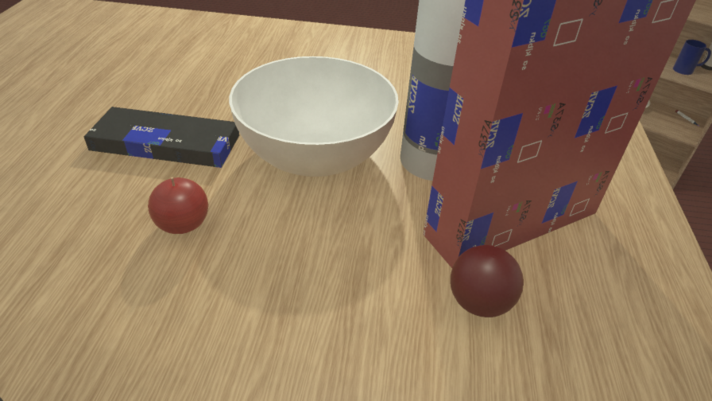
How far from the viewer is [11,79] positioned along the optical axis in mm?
792

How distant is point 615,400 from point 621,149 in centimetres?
25.4

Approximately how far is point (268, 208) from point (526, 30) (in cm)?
34.3

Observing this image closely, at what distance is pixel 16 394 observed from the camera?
0.429 meters

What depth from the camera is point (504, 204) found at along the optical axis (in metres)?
0.512

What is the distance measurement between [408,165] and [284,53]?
1.168 ft

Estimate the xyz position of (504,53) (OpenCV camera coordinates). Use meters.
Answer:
(0.109, -0.108, 0.391)

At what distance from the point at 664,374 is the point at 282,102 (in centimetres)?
52.8

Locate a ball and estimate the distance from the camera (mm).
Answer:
(486,281), 464 mm

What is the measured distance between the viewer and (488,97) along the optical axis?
1.382 feet

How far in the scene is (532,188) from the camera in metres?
0.519

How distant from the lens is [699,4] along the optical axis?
189.6cm

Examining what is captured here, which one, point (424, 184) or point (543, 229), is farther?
point (424, 184)

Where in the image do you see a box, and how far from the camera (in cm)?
(163,137), 66.1 cm

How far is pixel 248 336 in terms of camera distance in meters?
0.479

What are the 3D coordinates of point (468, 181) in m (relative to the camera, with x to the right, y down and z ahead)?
(0.101, -0.017, 0.479)

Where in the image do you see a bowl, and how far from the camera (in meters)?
[314,113], 0.725 meters

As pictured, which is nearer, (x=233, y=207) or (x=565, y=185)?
(x=565, y=185)

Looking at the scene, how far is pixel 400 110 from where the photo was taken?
0.773m
